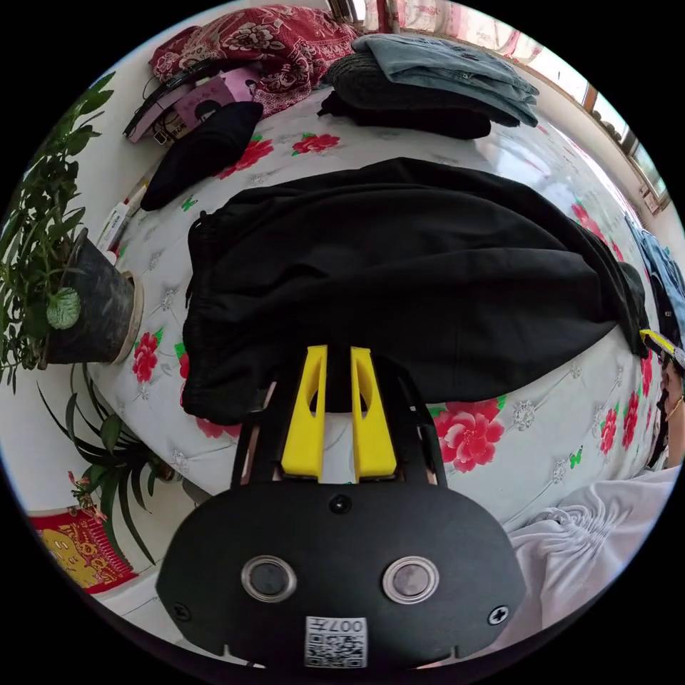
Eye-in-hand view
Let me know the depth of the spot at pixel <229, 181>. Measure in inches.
about 9.9 inches
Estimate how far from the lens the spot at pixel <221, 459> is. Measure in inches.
about 7.1 inches
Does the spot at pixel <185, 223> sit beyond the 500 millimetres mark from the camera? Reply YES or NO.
NO
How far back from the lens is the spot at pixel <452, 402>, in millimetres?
about 171 millimetres
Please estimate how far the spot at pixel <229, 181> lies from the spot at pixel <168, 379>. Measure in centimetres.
about 35.0 centimetres
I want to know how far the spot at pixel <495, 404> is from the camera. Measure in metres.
about 0.166 metres
